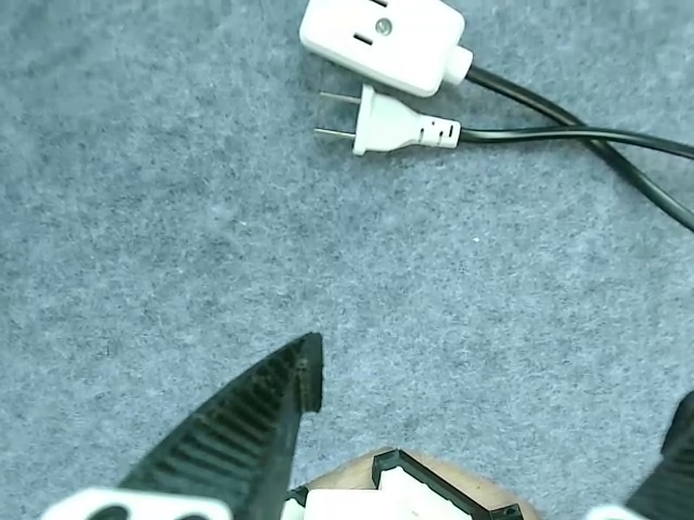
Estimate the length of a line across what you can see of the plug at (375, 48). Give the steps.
True size ≈ 5.2 cm
Edges: (307, 48), (463, 48)
Size in pixels = 463 - 307 = 156 px
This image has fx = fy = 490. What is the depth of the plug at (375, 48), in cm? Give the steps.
Distance from the camera = focal length × true size / size in pixels = 490 × 5.2 / 156 = 16.3 cm
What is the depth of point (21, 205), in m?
0.195
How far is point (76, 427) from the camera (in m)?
0.228
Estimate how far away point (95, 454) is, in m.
0.233
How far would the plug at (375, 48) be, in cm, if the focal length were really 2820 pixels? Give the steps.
Distance from the camera = focal length × true size / size in pixels = 2820 × 5.2 / 156 = 94.0 cm
